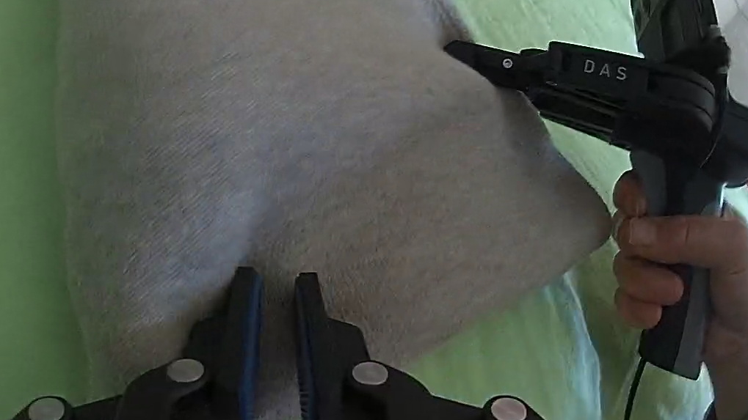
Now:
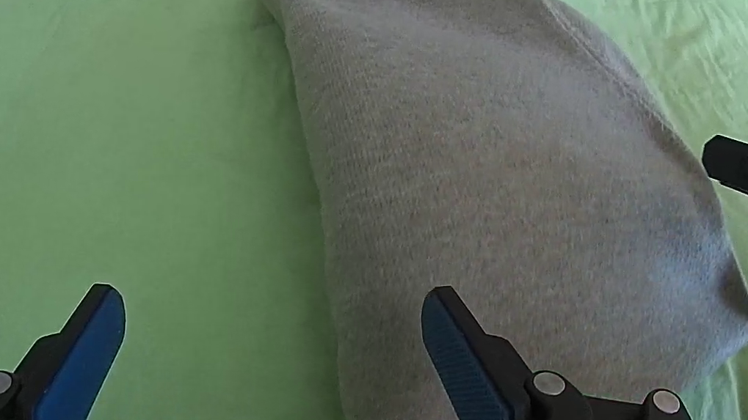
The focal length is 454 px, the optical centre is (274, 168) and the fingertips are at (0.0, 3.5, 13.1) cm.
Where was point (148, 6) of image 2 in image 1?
out of view
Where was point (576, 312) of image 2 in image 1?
[366, 188]
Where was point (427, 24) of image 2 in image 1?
out of view
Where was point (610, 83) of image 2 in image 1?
out of view
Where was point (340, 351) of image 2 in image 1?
[69, 218]
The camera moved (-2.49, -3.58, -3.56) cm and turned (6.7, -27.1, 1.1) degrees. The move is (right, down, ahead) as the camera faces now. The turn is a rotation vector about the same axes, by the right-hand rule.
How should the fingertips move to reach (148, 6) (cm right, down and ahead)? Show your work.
Match in image 1: out of view, so can't triangulate
Depth ≈ 32.3 cm
Right of the camera ≈ -9.7 cm
Down from the camera ≈ -12.4 cm
Offset = (right, down, depth) − fingertips = (-9.7, -12.4, 32.3) − (0.0, 3.5, 13.1) = (-9.7, -15.9, 19.2) cm
Is that point where the fingertips would close? no
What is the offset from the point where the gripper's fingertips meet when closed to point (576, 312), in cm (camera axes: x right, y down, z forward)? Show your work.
Match in image 1: (366, 188)
Lens distortion: too large to triangulate
Depth ≈ 13.7 cm
Right of the camera ≈ 11.4 cm
Down from the camera ≈ 5.4 cm
Offset = (right, down, depth) − fingertips = (11.4, 5.4, 13.7) − (0.0, 3.5, 13.1) = (11.4, 1.9, 0.6) cm
Is that point where the fingertips would close? no
